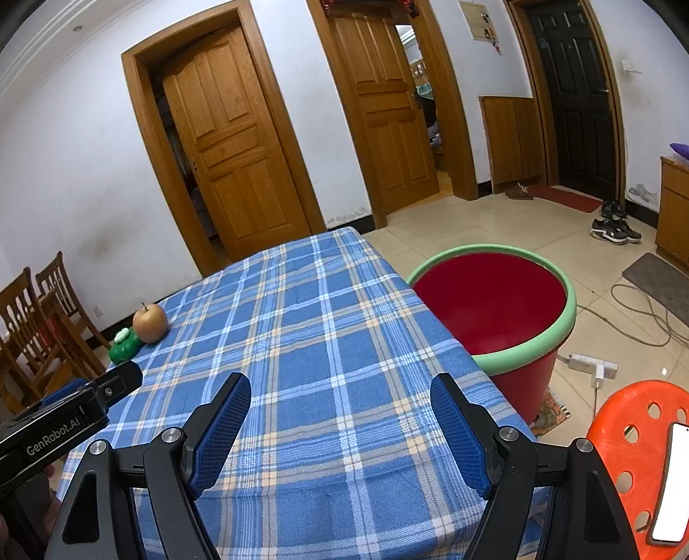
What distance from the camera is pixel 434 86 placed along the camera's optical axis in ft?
6.157

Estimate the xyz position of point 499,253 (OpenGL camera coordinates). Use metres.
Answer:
(0.242, 0.046, -0.397)

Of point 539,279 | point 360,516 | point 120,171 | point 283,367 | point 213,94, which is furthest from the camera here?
point 213,94

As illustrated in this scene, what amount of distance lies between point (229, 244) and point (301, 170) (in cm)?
95.8

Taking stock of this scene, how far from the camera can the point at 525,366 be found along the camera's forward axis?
22.2 centimetres

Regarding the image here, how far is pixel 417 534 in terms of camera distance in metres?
0.114

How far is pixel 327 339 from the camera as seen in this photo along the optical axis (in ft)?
1.006

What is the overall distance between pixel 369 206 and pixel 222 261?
4.497 ft

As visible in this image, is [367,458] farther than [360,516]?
Yes

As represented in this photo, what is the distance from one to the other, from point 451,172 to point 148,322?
8.496 feet

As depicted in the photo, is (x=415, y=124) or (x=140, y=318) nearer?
(x=140, y=318)

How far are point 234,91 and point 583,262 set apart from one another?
2500 mm

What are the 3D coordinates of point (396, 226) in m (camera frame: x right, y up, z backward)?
(0.385, 0.398, -2.073)

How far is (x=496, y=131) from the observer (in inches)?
76.63

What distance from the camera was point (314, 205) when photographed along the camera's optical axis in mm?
1944

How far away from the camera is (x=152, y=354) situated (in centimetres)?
38.5

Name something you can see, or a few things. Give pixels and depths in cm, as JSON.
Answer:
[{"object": "red bin", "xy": [491, 303], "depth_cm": 44.1}]

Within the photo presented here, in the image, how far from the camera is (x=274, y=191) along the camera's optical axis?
6.764 feet
